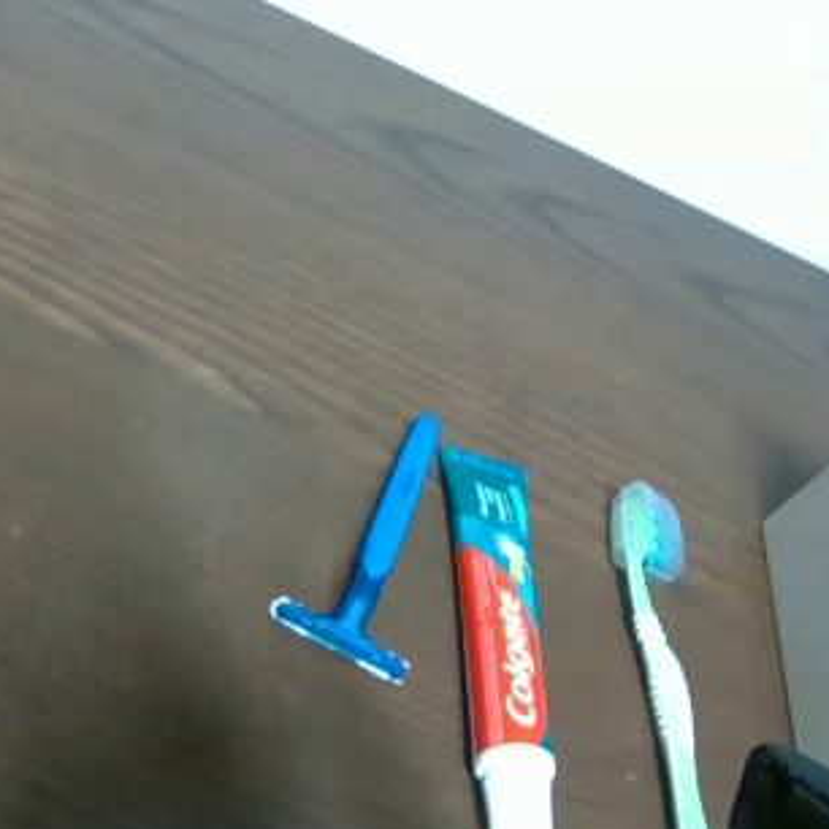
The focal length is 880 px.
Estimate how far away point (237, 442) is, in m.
0.30
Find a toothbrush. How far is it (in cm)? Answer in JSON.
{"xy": [648, 551], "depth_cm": 32.2}
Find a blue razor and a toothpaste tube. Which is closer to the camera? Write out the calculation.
Blue razor: at (334, 632), depth ≈ 26.1 cm
Toothpaste tube: at (486, 483), depth ≈ 31.9 cm
Comparison: 26.1 < 31.9
Answer: blue razor
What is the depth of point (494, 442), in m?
0.35
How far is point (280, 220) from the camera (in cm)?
39.7
